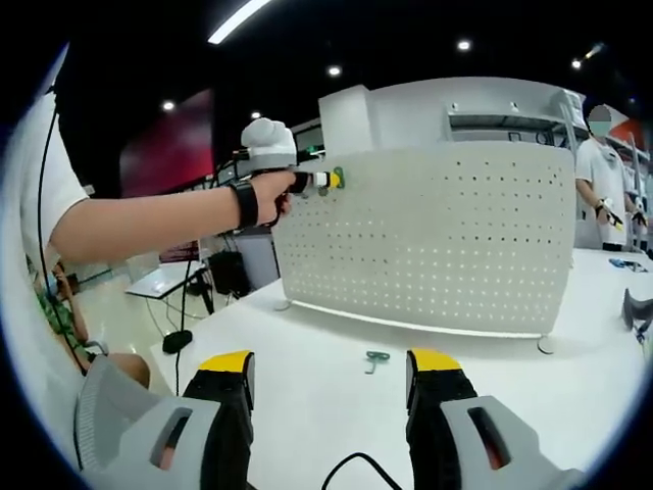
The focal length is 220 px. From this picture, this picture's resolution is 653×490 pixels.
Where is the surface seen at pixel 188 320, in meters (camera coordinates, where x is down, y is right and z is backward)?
(0.789, -1.662, -2.043)

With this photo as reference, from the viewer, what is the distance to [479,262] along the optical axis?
1.054 ft

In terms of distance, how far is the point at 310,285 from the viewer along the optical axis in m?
0.565

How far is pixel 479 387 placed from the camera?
229 mm

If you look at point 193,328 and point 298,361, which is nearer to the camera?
point 298,361

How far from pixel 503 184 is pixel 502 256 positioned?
0.126 meters

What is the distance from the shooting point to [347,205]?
43.8cm

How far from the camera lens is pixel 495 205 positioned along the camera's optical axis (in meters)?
0.278

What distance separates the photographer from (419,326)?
16.71 inches

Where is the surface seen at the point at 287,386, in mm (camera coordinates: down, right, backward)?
(231, -74, -316)

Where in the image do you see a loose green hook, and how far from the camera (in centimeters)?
(375, 358), 35.8 centimeters

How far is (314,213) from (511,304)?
46.9cm

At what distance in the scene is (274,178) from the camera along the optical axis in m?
0.267

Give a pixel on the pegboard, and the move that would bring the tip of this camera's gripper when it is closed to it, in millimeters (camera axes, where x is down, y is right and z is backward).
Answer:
[439,240], offset (-78, 186, -227)

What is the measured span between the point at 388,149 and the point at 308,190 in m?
0.169

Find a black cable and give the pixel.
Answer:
(357, 455)

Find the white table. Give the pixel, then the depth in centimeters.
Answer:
[306, 368], 36.0 centimeters

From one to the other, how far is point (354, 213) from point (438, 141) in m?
2.540

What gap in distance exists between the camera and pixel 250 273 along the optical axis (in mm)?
2581

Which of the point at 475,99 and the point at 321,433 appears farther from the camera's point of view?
the point at 475,99

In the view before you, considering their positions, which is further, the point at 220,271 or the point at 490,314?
the point at 220,271
